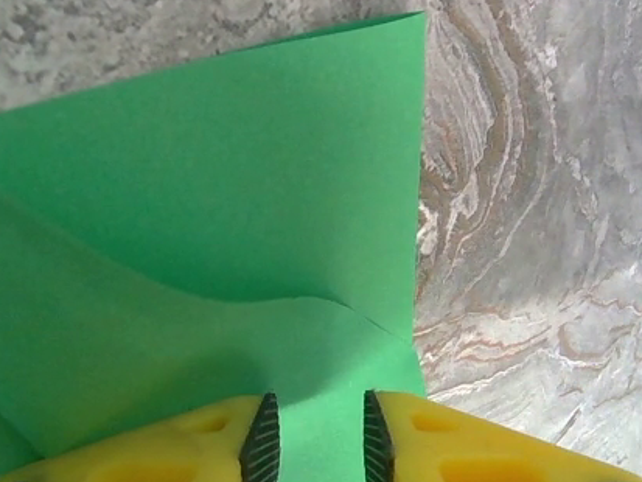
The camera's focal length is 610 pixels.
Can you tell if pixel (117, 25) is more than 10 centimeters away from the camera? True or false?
false
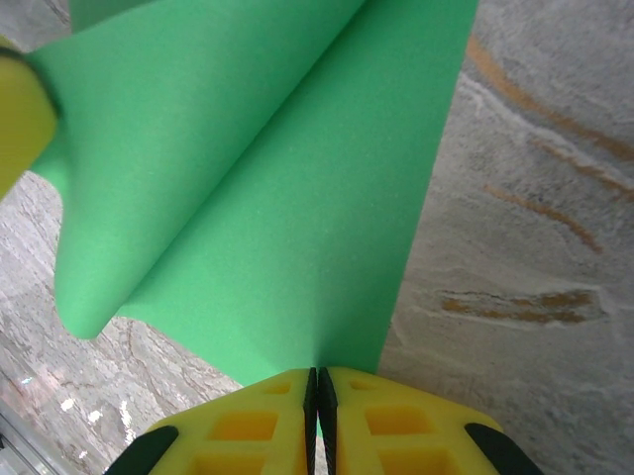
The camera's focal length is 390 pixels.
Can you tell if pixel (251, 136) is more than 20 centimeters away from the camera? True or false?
false
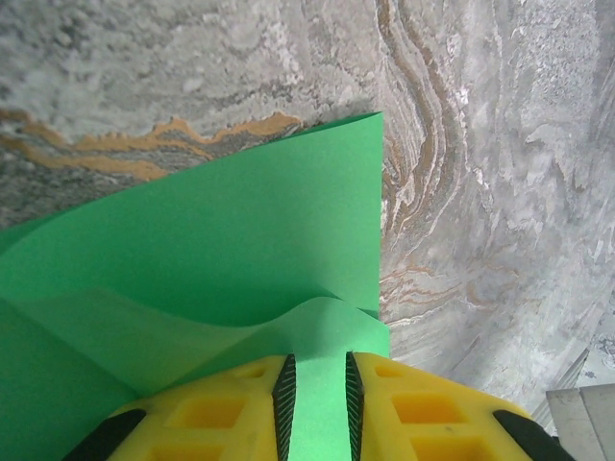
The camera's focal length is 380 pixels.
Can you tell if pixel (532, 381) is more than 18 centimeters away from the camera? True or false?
true
